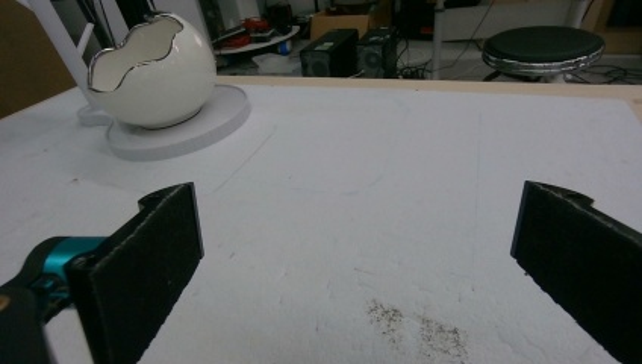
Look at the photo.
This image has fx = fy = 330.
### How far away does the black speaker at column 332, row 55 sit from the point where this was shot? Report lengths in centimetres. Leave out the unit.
157.6

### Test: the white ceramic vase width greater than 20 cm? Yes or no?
No

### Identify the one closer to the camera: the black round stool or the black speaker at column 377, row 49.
black round stool

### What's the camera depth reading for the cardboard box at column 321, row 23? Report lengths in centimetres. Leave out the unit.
246.0

